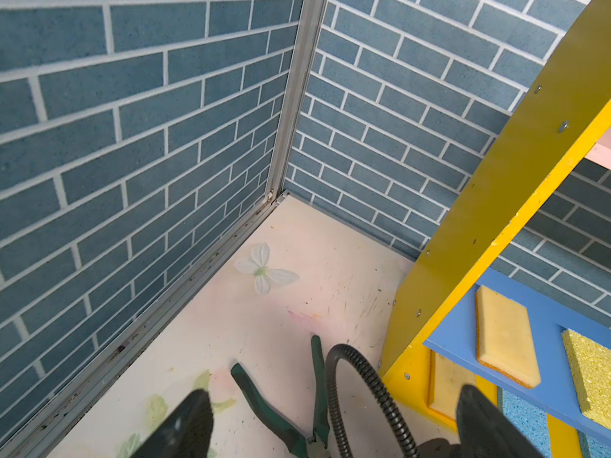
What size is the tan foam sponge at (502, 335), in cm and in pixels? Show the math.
Real span ≈ 11.3 cm
Opposite edges: (493, 291), (511, 378)
Apparent span = √((511 − 493)² + (378 − 291)²) = 89 px
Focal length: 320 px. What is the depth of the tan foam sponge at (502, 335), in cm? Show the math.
Distance from the camera = focal length × real span / apparent span = 320 × 11.3 / 89 = 40.6 cm
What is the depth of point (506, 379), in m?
0.40
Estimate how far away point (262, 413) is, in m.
0.41
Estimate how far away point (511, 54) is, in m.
0.52
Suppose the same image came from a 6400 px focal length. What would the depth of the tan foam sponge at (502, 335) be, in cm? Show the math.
Distance from the camera = focal length × real span / apparent span = 6400 × 11.3 / 89 = 812.6 cm
